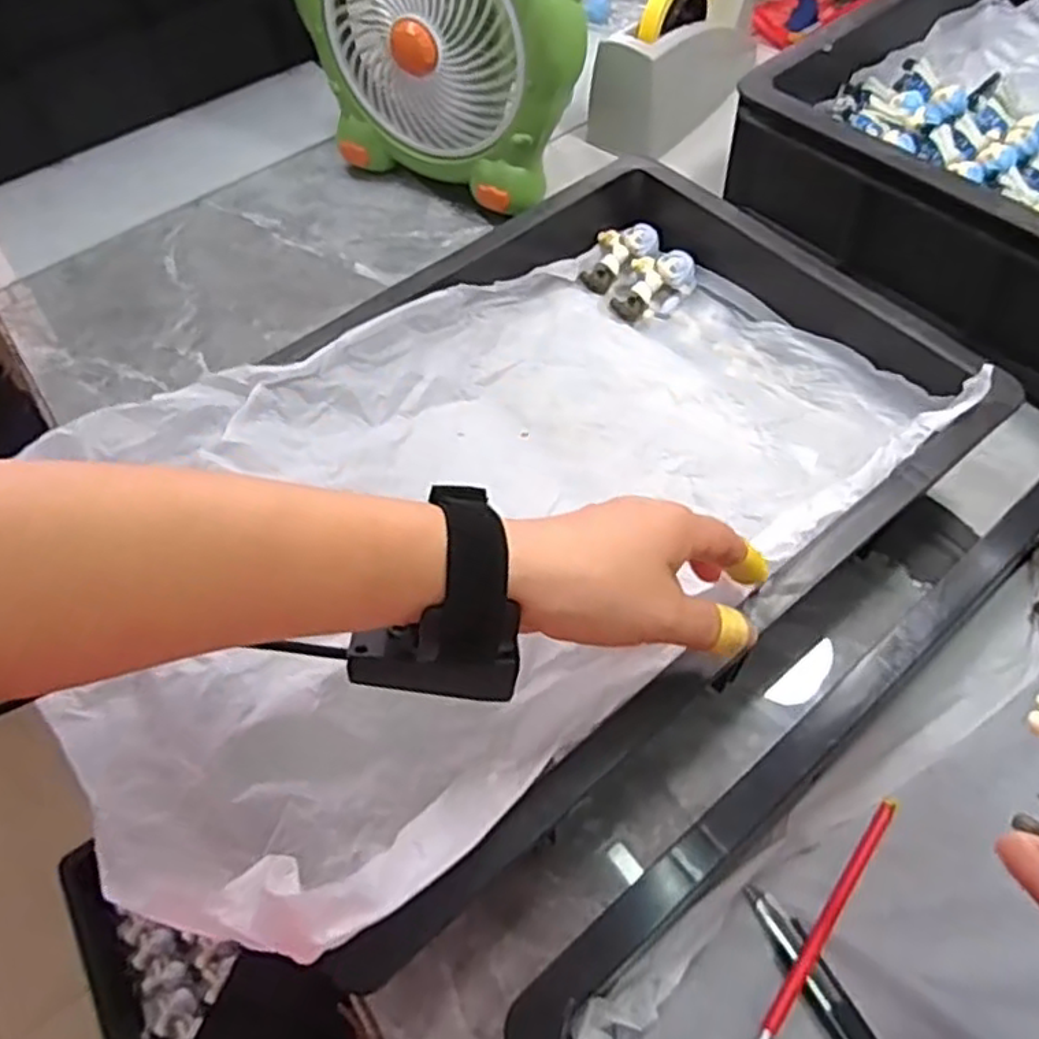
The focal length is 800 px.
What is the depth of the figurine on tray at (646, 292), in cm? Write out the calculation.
Endpoints: (620, 319), (686, 253)
Actual span ~ 6.8 cm
Apparent span = sqrt((686 - 620)**2 + (319 - 253)**2) = 93 px
Distance from the camera = focal length * actual span / apparent span = 800 * 6.8 / 93 = 58.5 cm
